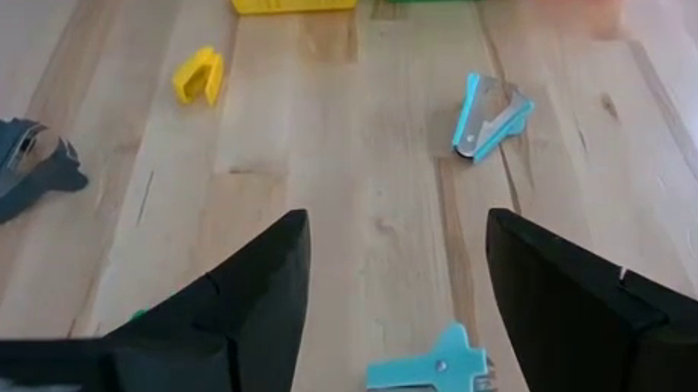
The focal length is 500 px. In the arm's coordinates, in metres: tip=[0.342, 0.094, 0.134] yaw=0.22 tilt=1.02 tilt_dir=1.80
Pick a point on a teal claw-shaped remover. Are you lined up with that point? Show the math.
Teal claw-shaped remover: pixel (437, 375)
Spot straight below the gripper: (390, 375)
Gap right in the image ≈ 0.018 m
Gap up in the image ≈ -0.001 m
Image right, in the arm's axes = (cos(yaw), sin(yaw)) = (cos(0.22), sin(0.22)) = (0.976, 0.218)
Image up, in the arm's axes = (-sin(yaw), cos(yaw)) = (-0.218, 0.976)
Move = gap right × image right + gap up × image up = 0.018 × (0.976, 0.218) + (-0.001) × (-0.218, 0.976) = (0.018, 0.003) m
Goal = tip + move = (0.342, 0.094) + (0.018, 0.003) = (0.360, 0.097) m
Distance to move = √(0.018² + 0.003²) = 0.018 m
Lined up (within 0.02 m)? 0.018 < 0.02, so yes
